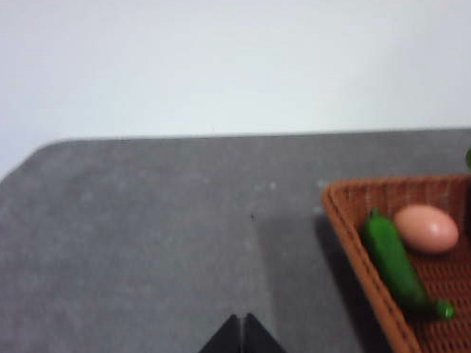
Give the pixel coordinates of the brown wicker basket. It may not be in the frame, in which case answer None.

column 377, row 307

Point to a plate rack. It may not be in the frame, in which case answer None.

None

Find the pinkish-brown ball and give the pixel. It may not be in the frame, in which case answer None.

column 427, row 229

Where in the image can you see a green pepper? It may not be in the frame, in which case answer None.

column 395, row 261

